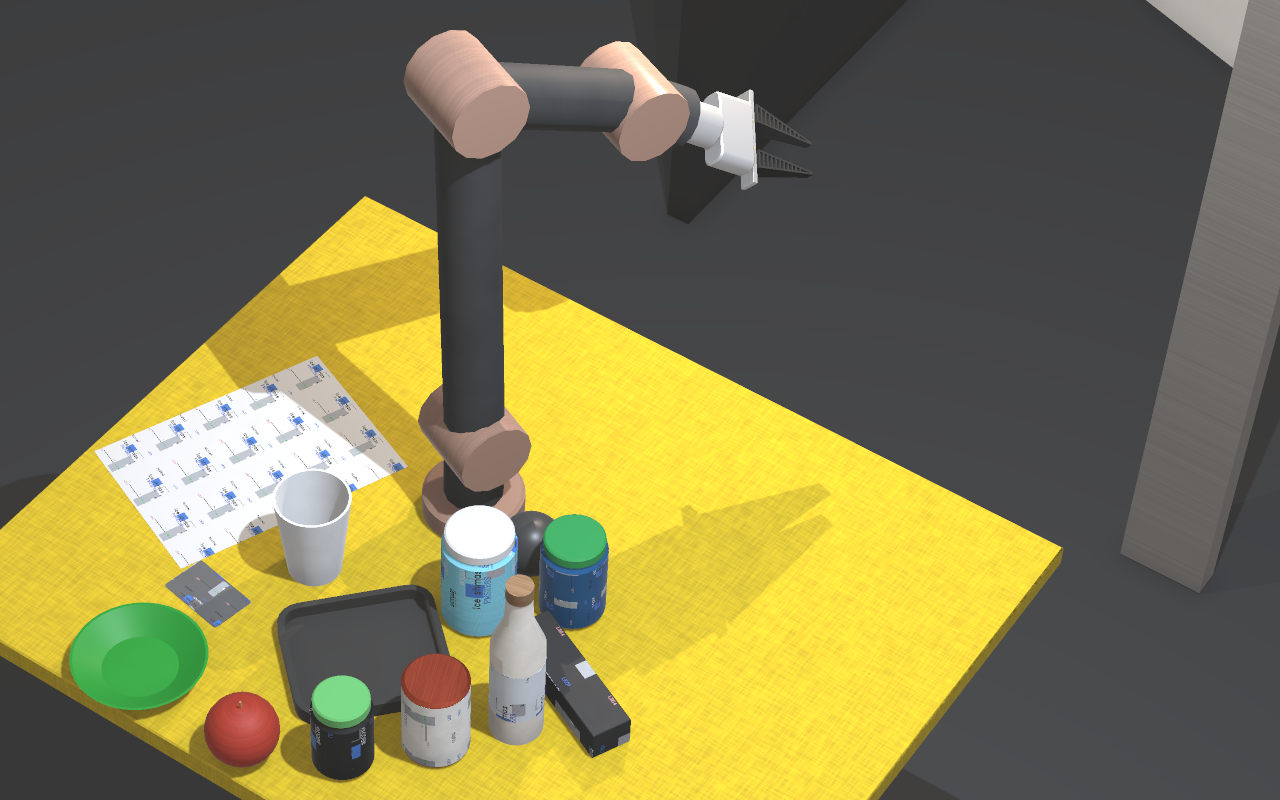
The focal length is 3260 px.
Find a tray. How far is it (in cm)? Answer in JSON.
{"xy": [359, 642], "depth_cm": 360.1}
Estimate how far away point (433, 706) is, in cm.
341.2
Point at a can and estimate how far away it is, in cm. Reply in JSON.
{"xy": [435, 710], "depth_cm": 341.5}
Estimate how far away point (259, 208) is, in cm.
537.2
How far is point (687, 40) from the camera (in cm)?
512.0
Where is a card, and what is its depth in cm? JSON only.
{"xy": [208, 593], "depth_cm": 364.2}
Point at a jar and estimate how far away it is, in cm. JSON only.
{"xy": [573, 570], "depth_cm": 355.7}
